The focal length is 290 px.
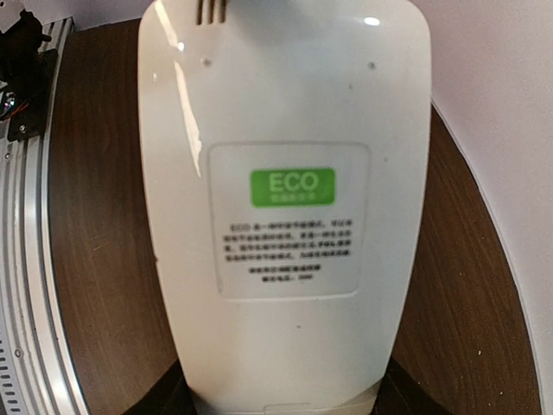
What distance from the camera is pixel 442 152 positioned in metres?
0.493

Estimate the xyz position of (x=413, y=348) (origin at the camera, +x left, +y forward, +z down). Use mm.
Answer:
(-182, 341, 196)

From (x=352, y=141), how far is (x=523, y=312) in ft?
2.061

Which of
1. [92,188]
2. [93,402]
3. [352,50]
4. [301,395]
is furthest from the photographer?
[92,188]

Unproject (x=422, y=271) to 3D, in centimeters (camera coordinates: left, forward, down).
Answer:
(-20.7, 38.8, 9.6)

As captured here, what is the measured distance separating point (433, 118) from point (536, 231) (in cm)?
30.5

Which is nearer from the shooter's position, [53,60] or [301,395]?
[301,395]

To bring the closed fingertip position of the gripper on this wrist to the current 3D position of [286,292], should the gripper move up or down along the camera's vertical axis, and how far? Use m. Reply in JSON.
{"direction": "up", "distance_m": 0.037}

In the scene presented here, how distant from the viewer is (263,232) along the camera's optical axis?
53 mm

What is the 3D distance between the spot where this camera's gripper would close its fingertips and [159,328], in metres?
0.249

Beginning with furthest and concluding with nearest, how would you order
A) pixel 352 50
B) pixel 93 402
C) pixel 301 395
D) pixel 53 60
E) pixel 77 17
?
pixel 77 17 > pixel 53 60 > pixel 93 402 > pixel 301 395 > pixel 352 50

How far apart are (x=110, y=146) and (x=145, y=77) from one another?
0.372 metres

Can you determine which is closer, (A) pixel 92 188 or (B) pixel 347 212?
(B) pixel 347 212

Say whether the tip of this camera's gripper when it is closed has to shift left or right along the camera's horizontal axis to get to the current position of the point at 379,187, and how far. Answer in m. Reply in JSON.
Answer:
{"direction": "right", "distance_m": 0.017}

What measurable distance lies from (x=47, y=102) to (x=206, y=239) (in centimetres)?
48.8

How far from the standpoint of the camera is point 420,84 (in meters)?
0.047

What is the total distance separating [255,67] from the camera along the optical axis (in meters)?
0.045

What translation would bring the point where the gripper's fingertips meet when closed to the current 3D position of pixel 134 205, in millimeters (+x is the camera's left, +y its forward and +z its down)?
(181, 237, -55)

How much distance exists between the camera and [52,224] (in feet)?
0.956

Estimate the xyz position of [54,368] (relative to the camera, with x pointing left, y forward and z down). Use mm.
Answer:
(261, 231, 188)

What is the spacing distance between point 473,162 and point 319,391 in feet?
1.987

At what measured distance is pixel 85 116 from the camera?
355 mm

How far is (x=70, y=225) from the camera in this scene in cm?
29.8

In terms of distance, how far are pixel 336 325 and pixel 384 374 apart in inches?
1.19

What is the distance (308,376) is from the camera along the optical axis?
6.4 centimetres

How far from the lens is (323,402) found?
0.068 meters

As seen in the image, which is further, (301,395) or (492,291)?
(492,291)
